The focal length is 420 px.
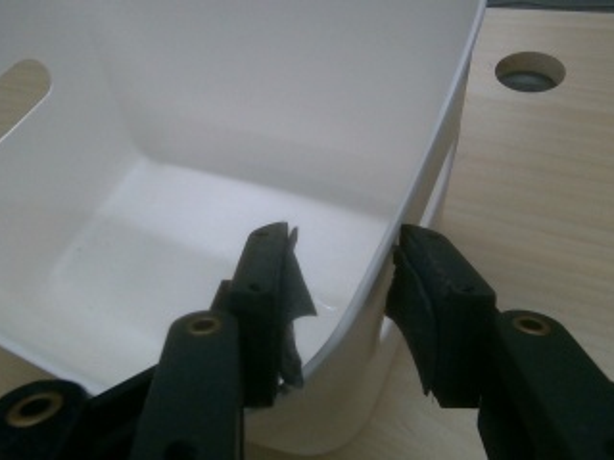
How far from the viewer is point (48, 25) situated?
0.241m

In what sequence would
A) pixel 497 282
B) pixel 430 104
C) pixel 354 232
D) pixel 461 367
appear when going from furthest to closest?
pixel 354 232
pixel 497 282
pixel 430 104
pixel 461 367

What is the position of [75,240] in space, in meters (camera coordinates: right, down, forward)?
(-0.158, 0.007, 0.283)

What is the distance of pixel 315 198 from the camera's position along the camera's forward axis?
0.901ft

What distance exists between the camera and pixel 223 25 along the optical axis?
0.235m

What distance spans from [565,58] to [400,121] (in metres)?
0.190

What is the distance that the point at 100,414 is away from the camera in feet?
0.204

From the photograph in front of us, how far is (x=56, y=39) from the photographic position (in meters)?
0.244

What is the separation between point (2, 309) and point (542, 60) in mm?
418

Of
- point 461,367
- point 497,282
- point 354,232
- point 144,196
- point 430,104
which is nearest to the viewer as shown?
point 461,367

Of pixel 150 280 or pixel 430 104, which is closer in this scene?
pixel 430 104

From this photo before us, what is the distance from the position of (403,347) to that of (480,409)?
15.4cm

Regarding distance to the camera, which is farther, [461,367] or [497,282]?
[497,282]

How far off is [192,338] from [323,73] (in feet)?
0.649

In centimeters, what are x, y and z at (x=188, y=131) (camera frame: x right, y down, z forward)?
(-8.2, -6.9, 29.0)

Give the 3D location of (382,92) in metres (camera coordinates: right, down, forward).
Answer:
(0.041, -0.074, 0.224)

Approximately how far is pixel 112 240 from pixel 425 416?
0.222 m

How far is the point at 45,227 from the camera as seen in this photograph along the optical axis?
0.881 feet

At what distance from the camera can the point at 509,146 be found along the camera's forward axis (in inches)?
11.25

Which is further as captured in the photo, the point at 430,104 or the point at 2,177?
the point at 2,177

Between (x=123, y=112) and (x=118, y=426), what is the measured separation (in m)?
0.269

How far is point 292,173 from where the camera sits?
27.9 cm

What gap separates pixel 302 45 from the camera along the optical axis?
0.225 m
